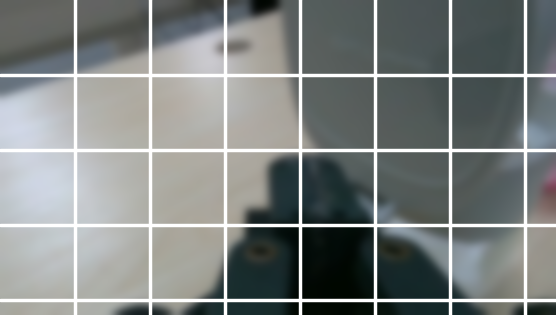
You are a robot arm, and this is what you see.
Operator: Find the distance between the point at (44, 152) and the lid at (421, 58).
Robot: 338 mm
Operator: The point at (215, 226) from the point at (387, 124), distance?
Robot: 165 mm
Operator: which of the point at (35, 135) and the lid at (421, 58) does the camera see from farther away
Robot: The point at (35, 135)
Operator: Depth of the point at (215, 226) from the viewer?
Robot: 253 mm
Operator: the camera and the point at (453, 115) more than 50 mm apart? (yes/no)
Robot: Yes
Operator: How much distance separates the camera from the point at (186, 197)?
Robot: 278 mm
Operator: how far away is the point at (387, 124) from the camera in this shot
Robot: 115 mm
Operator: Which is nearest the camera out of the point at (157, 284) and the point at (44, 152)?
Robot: The point at (157, 284)
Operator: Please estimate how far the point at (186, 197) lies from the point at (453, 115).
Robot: 214 mm
